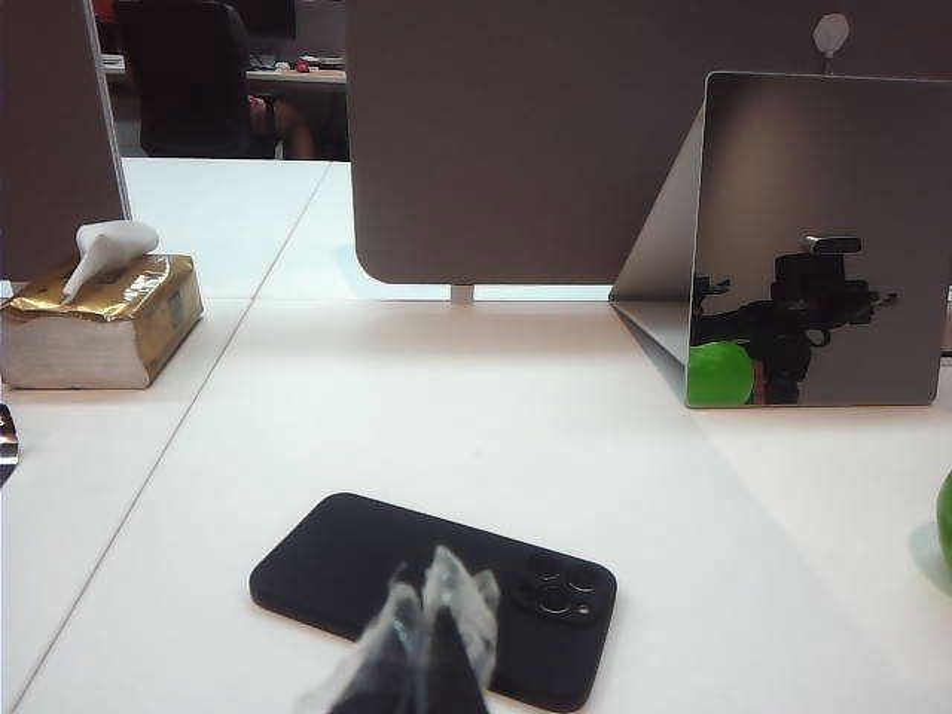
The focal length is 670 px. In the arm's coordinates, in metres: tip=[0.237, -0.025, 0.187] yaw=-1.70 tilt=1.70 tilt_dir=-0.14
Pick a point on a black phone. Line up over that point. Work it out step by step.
Black phone: at (344, 573)
Going straight down, the gripper lands: below the picture
Error right in the picture ≈ -0.057 m
Error up in the picture ≈ 0.185 m
Picture right, in the arm's axes = (cos(yaw), sin(yaw)) = (cos(-1.70), sin(-1.70)) = (-0.129, -0.992)
Picture up, in the arm's axes = (-sin(yaw), cos(yaw)) = (0.992, -0.129)
Move = error right × picture right + error up × picture up = -0.057 × (-0.129, -0.992) + 0.185 × (0.992, -0.129) = (0.191, 0.033) m
New position = tip + move = (0.237, -0.025) + (0.191, 0.033) = (0.428, 0.008) m
Length of the move = √(0.191² + 0.033²) = 0.194 m
Lined up to begin with (within 0.02 m)? 0.194 ≥ 0.02, so no
